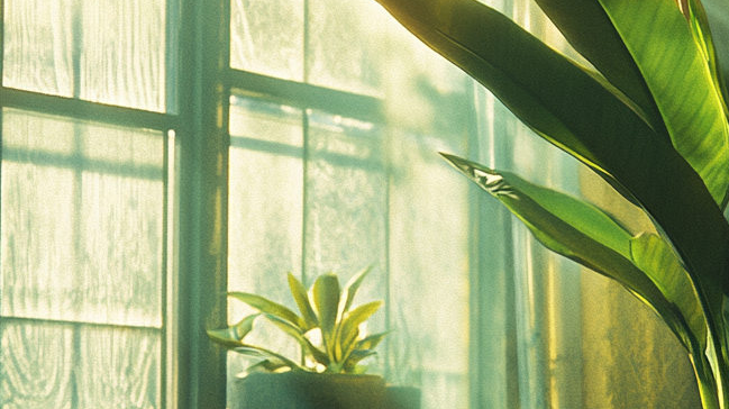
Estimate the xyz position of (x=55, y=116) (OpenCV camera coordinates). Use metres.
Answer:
(-0.39, -0.11, 1.68)

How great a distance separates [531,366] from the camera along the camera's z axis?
199 cm

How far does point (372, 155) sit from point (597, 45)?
0.75 m

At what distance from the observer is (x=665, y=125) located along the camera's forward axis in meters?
1.37

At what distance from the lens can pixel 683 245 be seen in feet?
4.31

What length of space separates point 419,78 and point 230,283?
0.45 metres

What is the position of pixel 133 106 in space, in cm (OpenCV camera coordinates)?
(-31, -13, 177)

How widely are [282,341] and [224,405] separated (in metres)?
0.15

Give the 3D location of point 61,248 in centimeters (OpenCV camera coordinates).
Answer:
(-38, 6, 166)

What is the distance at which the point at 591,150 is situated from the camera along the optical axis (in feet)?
4.30

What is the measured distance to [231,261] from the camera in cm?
184

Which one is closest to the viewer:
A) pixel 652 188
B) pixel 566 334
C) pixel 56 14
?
pixel 652 188

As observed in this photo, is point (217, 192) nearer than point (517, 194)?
No

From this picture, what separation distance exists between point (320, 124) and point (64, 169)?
0.45m

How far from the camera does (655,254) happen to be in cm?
142

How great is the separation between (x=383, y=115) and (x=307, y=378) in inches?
18.8

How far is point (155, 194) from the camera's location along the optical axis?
1772 mm

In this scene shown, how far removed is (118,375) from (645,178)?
77 cm

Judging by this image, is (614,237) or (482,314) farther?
(482,314)

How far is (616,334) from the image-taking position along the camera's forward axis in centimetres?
209

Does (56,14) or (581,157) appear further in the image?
(56,14)

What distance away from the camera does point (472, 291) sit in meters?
2.06

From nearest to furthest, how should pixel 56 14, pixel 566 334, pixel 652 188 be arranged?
1. pixel 652 188
2. pixel 56 14
3. pixel 566 334
